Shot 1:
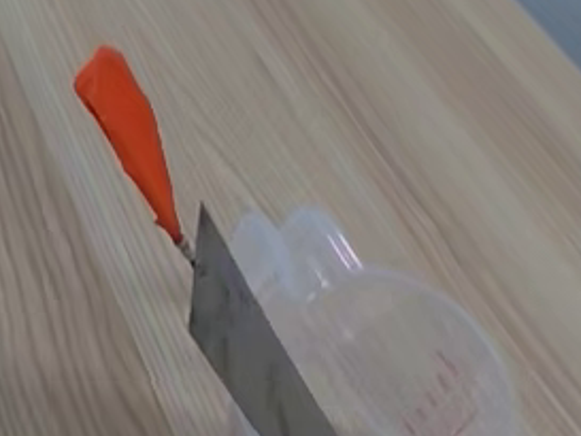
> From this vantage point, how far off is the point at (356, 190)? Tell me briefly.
Around 43.9 centimetres.
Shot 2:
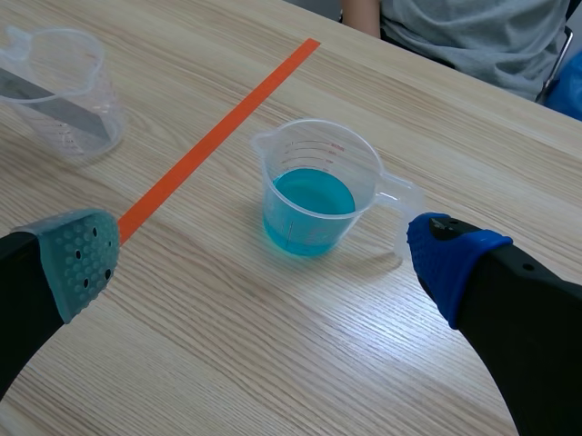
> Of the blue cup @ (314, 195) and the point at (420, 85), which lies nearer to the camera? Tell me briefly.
The nearer one is the blue cup @ (314, 195).
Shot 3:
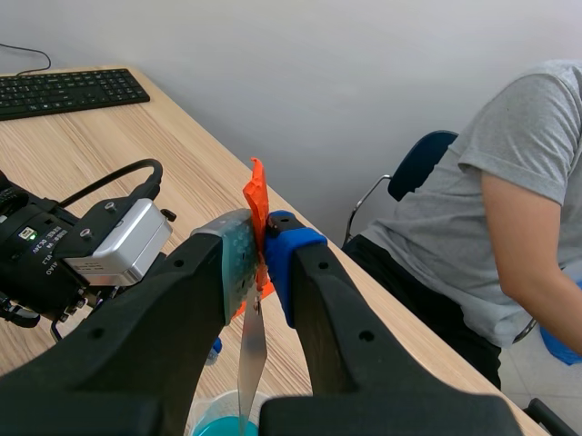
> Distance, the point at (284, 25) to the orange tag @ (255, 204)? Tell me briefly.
77.1 centimetres
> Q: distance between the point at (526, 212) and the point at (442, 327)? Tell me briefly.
~29.6 centimetres
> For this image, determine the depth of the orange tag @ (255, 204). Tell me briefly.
It's 11.6 centimetres away.
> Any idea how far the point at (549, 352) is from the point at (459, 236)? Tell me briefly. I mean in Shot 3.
Looks like 128.2 centimetres.
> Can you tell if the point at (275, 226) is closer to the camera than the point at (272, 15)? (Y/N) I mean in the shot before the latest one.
Y.
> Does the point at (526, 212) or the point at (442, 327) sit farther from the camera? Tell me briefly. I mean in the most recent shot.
The point at (442, 327) is further.
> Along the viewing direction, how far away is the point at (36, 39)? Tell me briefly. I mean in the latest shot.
77.2 centimetres, roughly.
